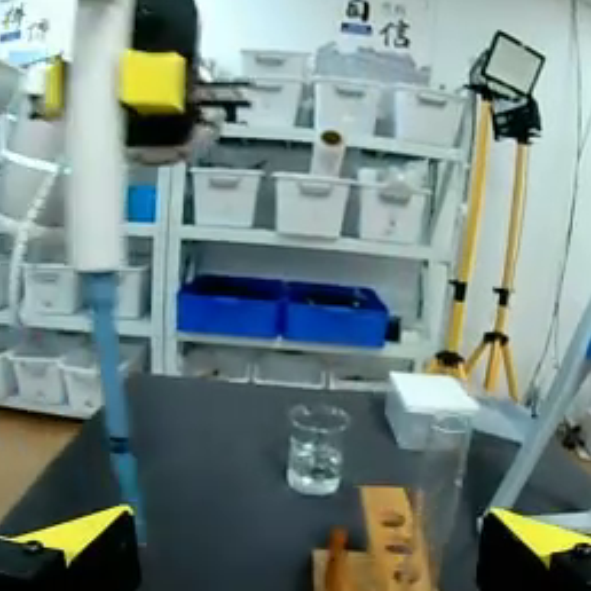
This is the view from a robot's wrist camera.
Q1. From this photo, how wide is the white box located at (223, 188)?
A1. 0.25 m.

